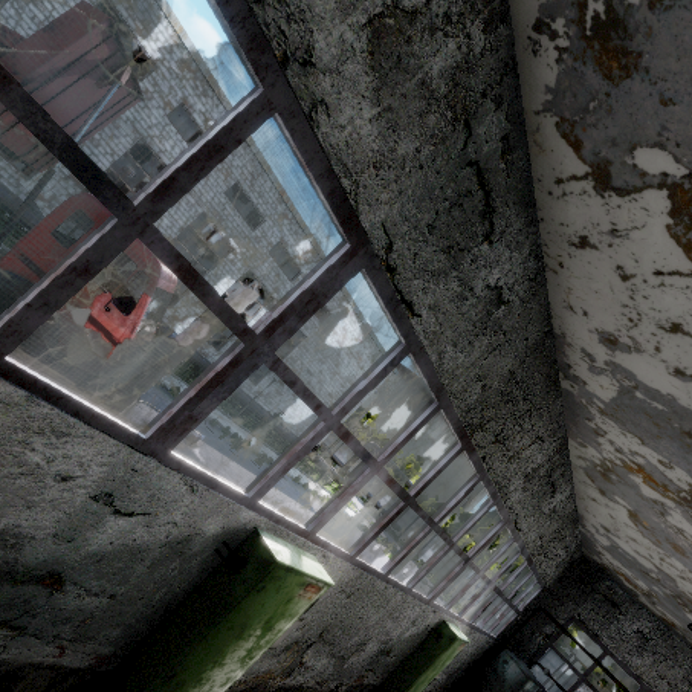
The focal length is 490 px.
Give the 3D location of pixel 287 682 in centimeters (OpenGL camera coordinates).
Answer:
(-94, -548, -741)

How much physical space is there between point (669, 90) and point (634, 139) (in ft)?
1.52

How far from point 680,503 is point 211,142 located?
8411 millimetres

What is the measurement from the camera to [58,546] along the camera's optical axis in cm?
374

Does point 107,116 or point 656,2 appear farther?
point 107,116

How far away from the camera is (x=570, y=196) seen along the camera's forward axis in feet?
15.5

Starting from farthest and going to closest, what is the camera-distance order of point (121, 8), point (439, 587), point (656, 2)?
point (121, 8) > point (439, 587) > point (656, 2)

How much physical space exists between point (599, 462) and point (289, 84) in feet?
28.1

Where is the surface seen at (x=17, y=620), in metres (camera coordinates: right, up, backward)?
(-2.68, -2.26, -3.83)

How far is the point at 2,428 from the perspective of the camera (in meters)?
3.10

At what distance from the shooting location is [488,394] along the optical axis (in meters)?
6.59

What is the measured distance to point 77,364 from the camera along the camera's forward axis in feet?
27.9

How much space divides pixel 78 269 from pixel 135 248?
6.14 metres

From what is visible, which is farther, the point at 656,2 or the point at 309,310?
the point at 309,310

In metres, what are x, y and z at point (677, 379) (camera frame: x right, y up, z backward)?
(3.69, -0.40, -5.33)

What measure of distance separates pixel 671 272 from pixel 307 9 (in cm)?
360

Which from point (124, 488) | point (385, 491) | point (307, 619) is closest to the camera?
point (124, 488)

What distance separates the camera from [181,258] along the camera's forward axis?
3.33 metres

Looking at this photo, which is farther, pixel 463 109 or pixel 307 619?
pixel 307 619

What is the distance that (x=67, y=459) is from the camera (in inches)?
136

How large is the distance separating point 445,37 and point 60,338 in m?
7.57

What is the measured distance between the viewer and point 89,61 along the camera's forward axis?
900 cm

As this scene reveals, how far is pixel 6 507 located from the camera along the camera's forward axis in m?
3.35
